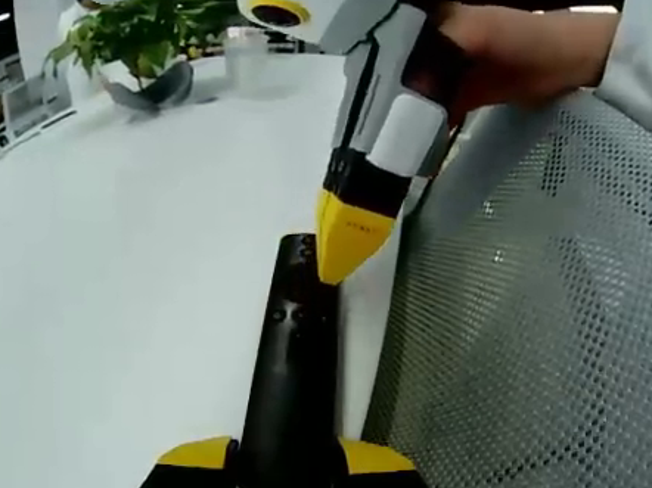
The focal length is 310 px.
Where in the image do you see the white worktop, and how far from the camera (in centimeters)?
[67,302], 16.0 centimeters

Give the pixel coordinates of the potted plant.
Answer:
(142, 30)

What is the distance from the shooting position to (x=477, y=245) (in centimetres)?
15.9

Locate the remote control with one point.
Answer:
[288,376]

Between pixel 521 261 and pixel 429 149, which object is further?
pixel 521 261

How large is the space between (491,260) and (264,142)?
0.30 m

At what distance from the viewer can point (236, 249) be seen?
209 mm

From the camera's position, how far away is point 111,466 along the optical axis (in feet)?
0.30

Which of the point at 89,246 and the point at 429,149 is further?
the point at 89,246

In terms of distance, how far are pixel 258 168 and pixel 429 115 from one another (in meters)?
0.23

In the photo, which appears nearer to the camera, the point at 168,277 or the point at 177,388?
the point at 177,388

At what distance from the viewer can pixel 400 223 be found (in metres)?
0.24

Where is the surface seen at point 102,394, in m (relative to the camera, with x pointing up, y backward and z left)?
(-0.077, -0.119, 0.116)

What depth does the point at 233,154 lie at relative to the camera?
33.1 cm

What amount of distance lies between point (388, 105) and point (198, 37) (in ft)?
2.21

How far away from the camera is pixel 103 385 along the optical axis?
0.12 m

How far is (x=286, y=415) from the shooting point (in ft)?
0.36

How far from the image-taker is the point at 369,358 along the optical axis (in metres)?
0.15

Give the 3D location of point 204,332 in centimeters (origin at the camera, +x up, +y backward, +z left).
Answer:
(-4.8, -15.7, 6.6)

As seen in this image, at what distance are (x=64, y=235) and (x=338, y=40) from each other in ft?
0.91
